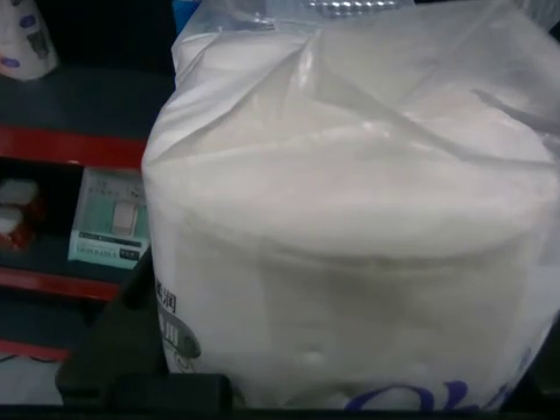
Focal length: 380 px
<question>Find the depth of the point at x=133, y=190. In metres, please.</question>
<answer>0.832 metres</answer>
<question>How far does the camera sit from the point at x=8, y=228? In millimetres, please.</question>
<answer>816 millimetres</answer>
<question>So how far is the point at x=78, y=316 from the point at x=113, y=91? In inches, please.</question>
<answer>35.2 inches</answer>
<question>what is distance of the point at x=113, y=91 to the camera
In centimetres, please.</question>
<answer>52.0 centimetres</answer>
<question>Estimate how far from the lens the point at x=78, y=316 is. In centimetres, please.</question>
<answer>116.7 centimetres</answer>
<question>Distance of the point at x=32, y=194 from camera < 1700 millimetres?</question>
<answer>Yes</answer>
